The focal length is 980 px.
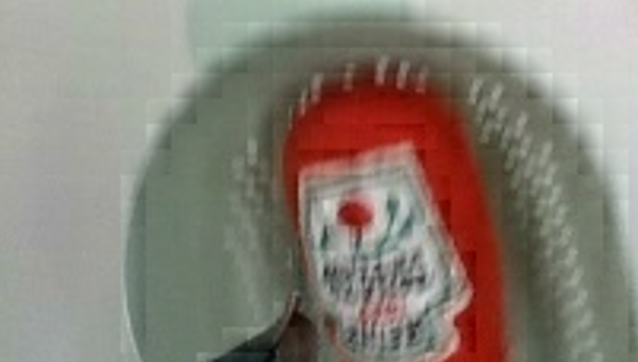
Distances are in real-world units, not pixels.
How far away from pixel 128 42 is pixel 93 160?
0.047m

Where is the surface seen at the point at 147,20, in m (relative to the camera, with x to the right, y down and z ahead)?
(-0.065, -0.061, 0.375)

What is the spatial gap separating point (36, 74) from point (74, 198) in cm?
4.8

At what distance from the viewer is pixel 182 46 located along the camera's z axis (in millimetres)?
375

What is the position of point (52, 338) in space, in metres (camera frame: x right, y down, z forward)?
(-0.097, 0.057, 0.361)

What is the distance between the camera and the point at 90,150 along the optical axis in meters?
0.369

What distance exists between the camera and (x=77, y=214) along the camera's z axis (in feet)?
1.201

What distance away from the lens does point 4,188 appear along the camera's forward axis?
0.363 metres

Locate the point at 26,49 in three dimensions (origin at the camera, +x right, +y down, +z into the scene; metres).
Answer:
(-0.109, -0.049, 0.369)

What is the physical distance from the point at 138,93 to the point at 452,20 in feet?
0.410

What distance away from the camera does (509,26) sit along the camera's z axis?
385 mm

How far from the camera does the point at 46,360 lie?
14.20 inches

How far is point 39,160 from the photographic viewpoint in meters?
0.366

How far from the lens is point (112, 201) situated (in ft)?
1.208

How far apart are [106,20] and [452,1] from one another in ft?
0.439

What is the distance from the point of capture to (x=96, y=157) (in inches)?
14.52
